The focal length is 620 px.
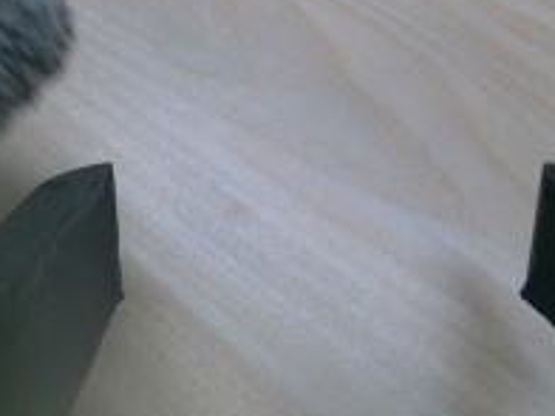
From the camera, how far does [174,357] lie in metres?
0.119

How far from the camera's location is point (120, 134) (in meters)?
0.138

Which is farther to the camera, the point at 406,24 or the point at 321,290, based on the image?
the point at 406,24

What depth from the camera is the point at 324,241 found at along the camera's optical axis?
12.7 centimetres

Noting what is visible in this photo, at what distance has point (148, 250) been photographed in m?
0.128

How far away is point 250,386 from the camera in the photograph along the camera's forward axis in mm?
117

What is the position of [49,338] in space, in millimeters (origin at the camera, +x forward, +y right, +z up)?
(71, -26, -15)

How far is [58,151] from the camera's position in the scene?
0.450 ft

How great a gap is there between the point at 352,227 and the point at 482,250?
0.026 m

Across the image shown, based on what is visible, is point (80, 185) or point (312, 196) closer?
point (80, 185)

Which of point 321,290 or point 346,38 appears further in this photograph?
point 346,38

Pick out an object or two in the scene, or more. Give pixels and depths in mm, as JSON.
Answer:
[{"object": "counter", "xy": [465, 7], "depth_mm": 150}]

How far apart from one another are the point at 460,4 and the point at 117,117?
0.088 meters

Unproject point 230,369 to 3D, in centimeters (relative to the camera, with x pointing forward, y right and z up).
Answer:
(11.8, -0.9, -3.0)

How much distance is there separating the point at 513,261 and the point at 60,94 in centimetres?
10.7

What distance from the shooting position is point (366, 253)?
126 mm

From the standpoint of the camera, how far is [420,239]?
0.127 m

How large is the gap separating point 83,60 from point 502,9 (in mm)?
104
